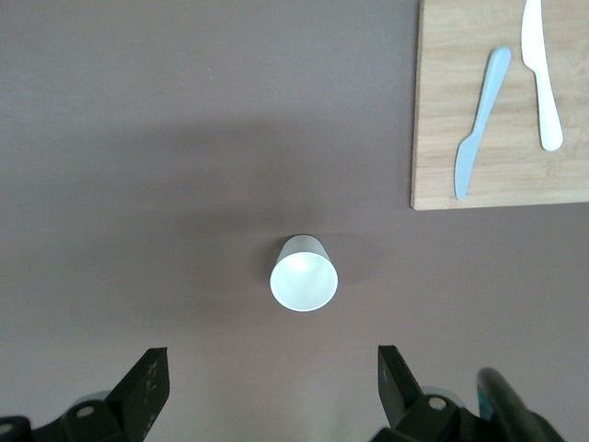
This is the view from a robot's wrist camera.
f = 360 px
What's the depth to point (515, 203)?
17.6 inches.
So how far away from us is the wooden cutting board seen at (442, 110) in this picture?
16.2 inches.
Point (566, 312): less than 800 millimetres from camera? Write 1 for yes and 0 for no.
1
